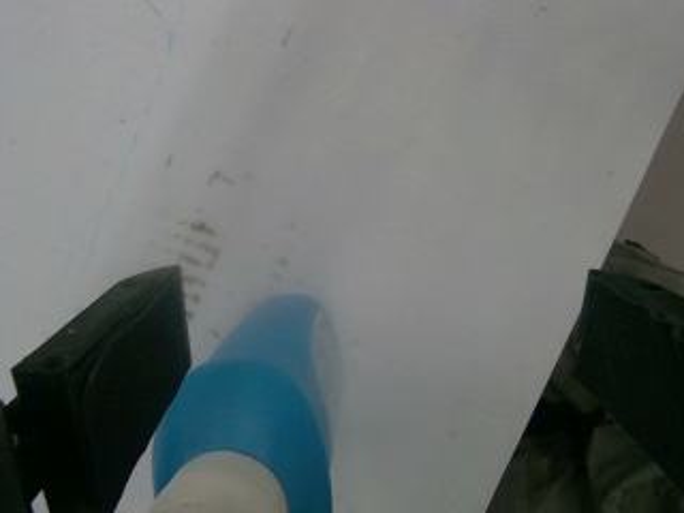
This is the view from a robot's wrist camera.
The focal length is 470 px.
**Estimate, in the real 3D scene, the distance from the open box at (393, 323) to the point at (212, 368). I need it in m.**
This image doesn't seem to have an open box in it.

